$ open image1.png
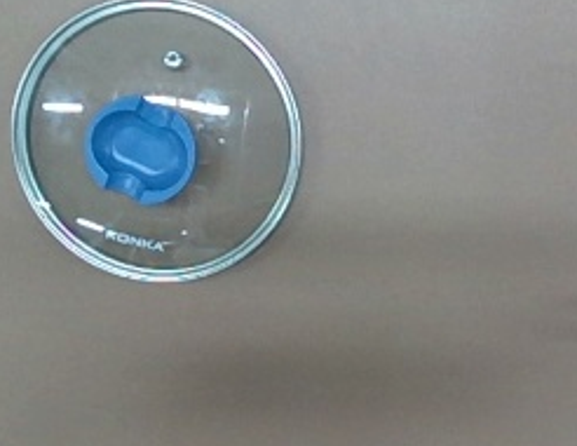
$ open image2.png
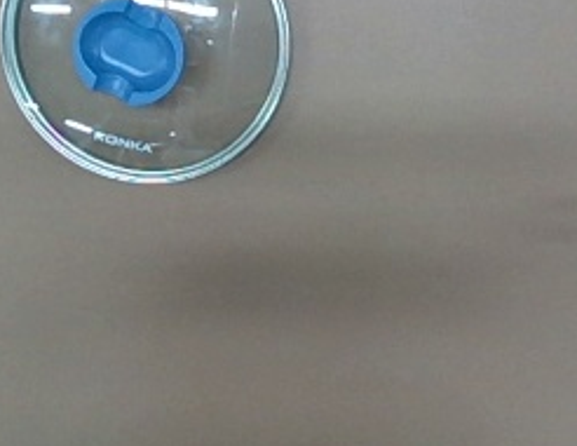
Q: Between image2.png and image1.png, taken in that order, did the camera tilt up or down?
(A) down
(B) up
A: (B)
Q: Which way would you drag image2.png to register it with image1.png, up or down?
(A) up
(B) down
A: (B)
